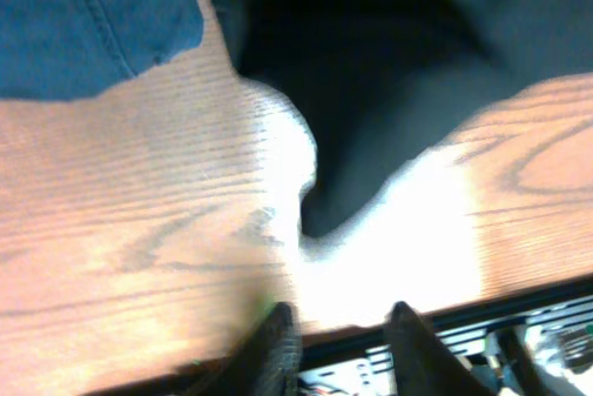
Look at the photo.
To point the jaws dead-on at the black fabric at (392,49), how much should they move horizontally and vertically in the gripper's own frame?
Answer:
right by 1.1 inches; up by 1.9 inches
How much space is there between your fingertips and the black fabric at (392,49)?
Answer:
6.0 inches
